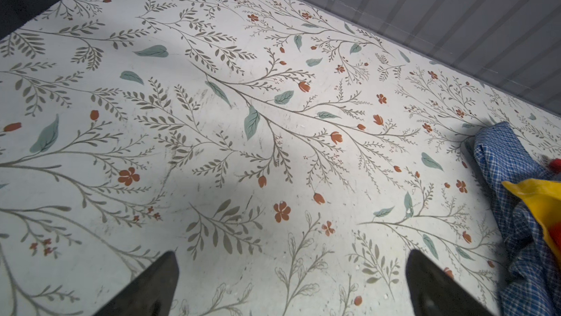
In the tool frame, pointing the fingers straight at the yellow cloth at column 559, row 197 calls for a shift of 27 cm right and 7 cm down.
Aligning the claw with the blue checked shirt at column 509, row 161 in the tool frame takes 27 cm right and 7 cm down.
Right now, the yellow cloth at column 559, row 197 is 30 cm from the gripper tips.
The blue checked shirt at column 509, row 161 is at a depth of 28 cm.
